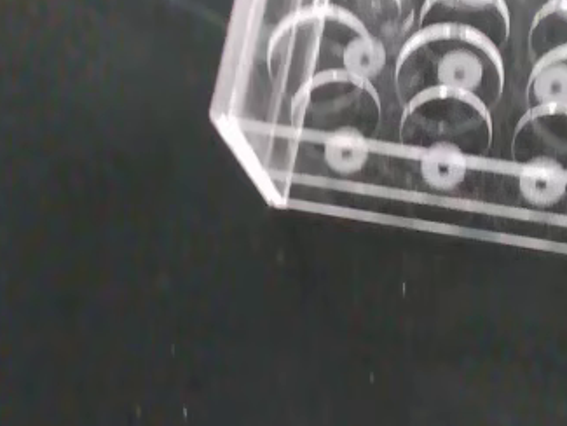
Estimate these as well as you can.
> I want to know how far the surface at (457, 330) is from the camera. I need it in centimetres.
25.3 cm.
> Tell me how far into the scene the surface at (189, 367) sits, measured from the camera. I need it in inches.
Looks like 10.2 in.
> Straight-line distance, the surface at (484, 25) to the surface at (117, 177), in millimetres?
My estimate is 100 mm.
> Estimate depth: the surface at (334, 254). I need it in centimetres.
Estimated at 26.1 cm.
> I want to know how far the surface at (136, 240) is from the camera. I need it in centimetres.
Somewhere near 26.9 cm.
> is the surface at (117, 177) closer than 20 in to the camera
yep
